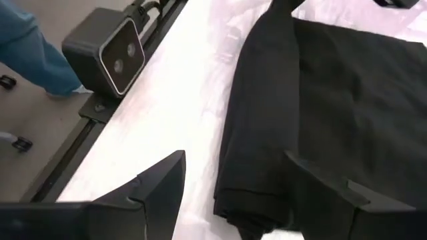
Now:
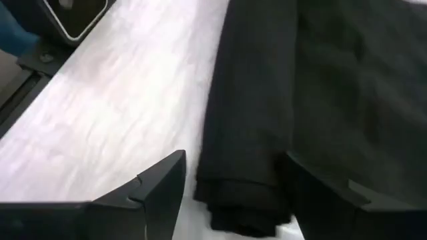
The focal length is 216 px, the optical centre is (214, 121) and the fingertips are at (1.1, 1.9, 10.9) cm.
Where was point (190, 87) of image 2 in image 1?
[212, 126]
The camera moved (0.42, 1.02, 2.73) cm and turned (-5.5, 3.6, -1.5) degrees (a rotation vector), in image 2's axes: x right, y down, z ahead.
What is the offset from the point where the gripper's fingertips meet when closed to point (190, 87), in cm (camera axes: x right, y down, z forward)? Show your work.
Same point in image 1: (212, 126)
Lens distortion: small
With the camera's turn undone = (212, 126) rotated by (5.5, -3.6, 1.5) degrees = (199, 105)
Parallax in y = 105 - 87 = 18 px
Pixels from centre = 105 - 121 = -16 px
Depth = (focal length · move down - pixels from centre · move ahead) / parallax = (216 · 1.02 - (-16) · 2.73) / 18 = (220.32 - (-43.68)) / 18 = 264 / 18 = 14.7 cm
Right of the camera = (x - centre x) · depth / focal length = (190 - 214) · 14.7 / 216 = -1.6 cm
Down from the camera = (y - centre y) · depth / focal length = (87 - 121) · 14.7 / 216 = -2.3 cm
From the fingertips = (right, down, depth) - fingertips = (-1.6, -2.3, 14.7) - (1.1, 1.9, 10.9) = (-2.7, -4.2, 3.8) cm
Is that point where the fingertips would close? no
